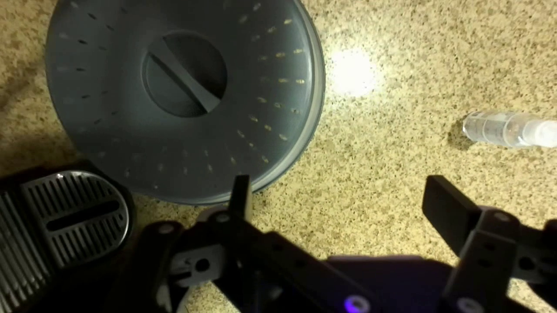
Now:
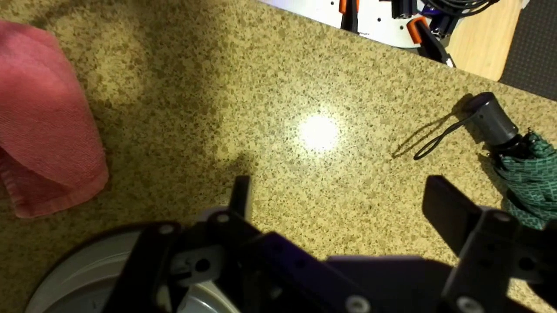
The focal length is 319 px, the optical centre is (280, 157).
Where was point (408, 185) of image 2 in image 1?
out of view
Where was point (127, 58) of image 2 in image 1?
out of view
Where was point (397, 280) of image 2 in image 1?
on the gripper
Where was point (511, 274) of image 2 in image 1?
on the gripper
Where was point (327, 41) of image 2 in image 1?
out of view
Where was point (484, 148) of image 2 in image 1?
out of view
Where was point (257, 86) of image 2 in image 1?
out of view
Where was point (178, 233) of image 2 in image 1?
on the gripper
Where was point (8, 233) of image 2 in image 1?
out of view
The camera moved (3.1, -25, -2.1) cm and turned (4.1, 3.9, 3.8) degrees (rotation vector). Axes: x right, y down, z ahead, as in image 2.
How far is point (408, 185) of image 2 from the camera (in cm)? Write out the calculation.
Same point in image 1: out of view, so can't triangulate
Estimated depth ≈ 39.4 cm
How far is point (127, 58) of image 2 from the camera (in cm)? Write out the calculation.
Same point in image 1: out of view, so can't triangulate
Estimated depth ≈ 32.7 cm
